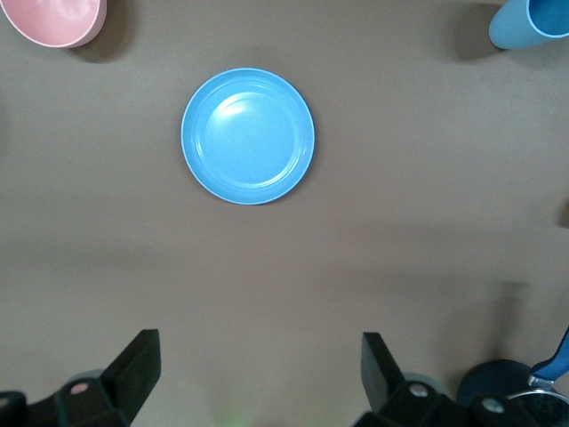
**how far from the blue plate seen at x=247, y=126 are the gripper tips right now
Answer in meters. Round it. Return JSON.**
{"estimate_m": 0.41}

